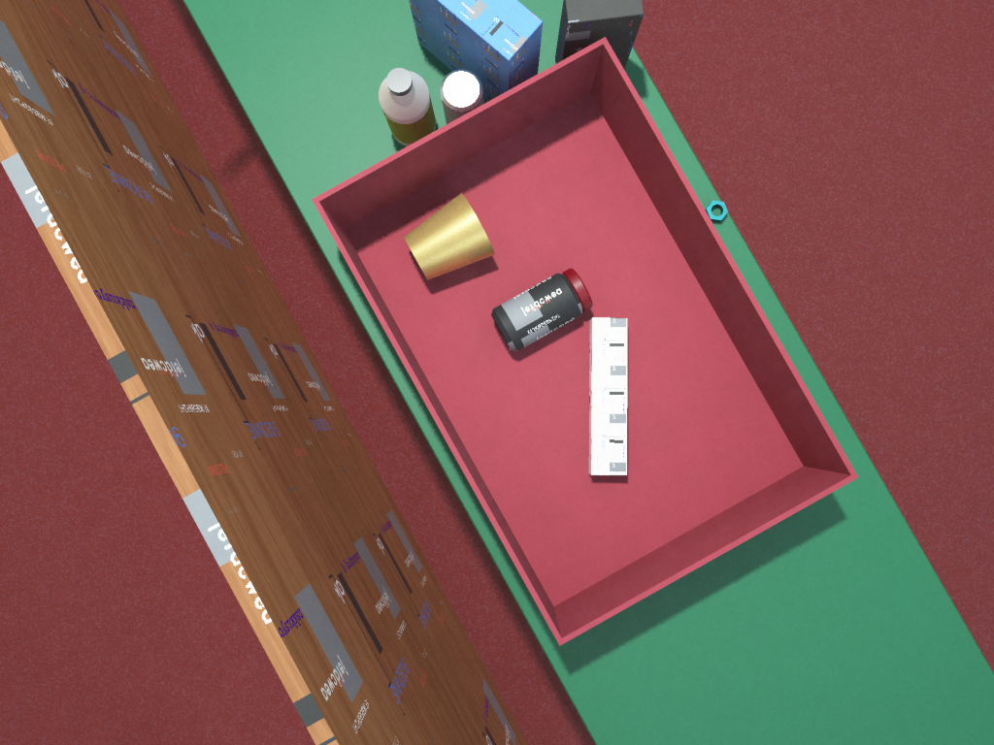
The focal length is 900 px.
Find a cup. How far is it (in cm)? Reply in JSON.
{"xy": [449, 240], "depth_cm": 114.7}
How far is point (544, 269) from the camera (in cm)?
123.0
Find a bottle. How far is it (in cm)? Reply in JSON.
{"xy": [407, 106], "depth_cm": 110.6}
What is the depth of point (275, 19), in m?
1.250
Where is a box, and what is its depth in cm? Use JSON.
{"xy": [598, 25], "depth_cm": 106.4}
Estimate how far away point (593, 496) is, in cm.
121.7
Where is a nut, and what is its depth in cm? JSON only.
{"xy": [720, 208], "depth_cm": 122.8}
